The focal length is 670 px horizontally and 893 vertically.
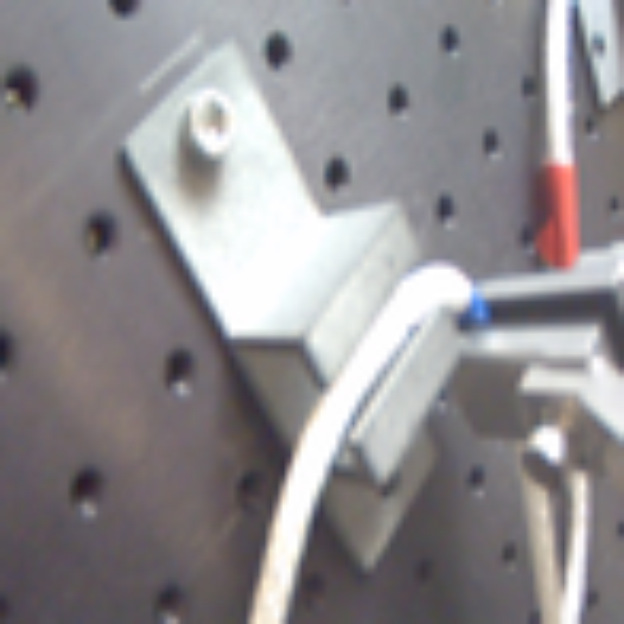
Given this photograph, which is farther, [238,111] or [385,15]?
[385,15]

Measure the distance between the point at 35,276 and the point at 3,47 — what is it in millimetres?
31

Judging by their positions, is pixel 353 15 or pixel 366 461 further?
pixel 353 15

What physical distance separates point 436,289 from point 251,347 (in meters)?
0.034

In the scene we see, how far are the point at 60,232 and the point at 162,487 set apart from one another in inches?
1.58

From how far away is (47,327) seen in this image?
0.110 metres

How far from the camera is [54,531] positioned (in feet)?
0.360

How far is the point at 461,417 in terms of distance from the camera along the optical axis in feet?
0.556

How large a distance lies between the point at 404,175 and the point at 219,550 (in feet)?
0.257

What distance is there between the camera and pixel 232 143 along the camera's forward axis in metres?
0.126

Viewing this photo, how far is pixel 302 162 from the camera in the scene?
14.2 centimetres

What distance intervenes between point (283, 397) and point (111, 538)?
0.126 feet

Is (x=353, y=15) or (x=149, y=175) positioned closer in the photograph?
(x=149, y=175)

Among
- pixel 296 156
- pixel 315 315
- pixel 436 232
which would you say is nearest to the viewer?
pixel 315 315

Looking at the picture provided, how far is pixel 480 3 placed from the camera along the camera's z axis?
0.177 meters

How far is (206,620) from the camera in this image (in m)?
0.127

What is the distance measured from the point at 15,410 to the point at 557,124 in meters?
0.153

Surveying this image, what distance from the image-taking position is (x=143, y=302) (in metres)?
0.121

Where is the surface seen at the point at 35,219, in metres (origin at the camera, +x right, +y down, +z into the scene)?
(-0.048, -0.012, 0.109)

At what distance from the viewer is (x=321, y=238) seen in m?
0.130

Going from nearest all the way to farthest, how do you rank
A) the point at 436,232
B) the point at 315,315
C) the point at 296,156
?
the point at 315,315 → the point at 296,156 → the point at 436,232

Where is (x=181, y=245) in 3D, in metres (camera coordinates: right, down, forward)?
(-0.024, -0.009, 0.121)

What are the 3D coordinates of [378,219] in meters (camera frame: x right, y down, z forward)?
(0.012, -0.013, 0.120)
